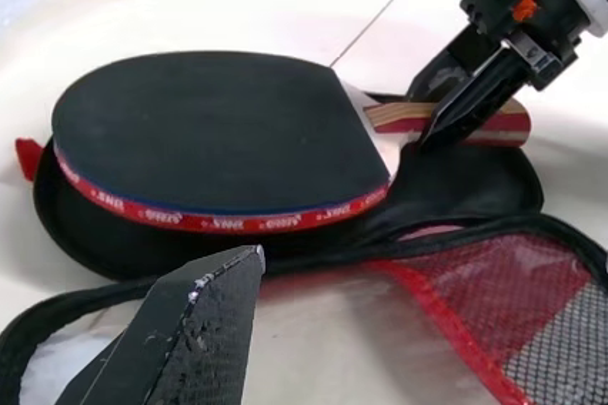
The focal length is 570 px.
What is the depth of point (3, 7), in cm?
37.2
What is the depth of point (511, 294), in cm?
26.7
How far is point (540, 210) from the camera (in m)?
0.314
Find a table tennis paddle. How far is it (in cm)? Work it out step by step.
Position in the image: (301, 151)
Opposite edges: (53, 143), (407, 143)
Size in the image = 407 - 53 = 354 px
Actual size: about 16.7 cm
Distance = focal length * actual size / size in the image = 570 * 16.7 / 354 = 26.9 cm
